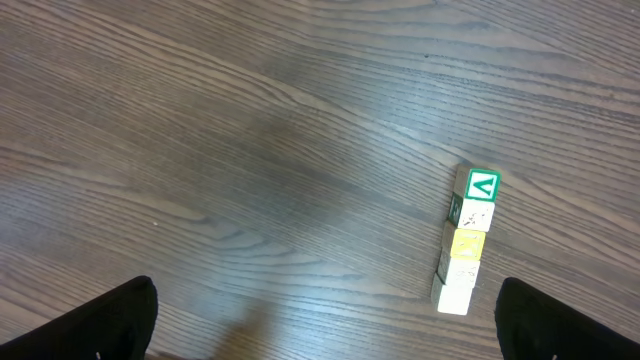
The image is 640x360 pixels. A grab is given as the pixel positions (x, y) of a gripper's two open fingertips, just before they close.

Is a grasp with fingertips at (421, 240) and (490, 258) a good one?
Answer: Yes

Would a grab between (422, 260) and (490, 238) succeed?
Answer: Yes

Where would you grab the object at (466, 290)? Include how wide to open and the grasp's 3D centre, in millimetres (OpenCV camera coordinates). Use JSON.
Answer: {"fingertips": [[433, 222], [487, 241]], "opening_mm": 61, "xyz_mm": [145, 54, 337]}

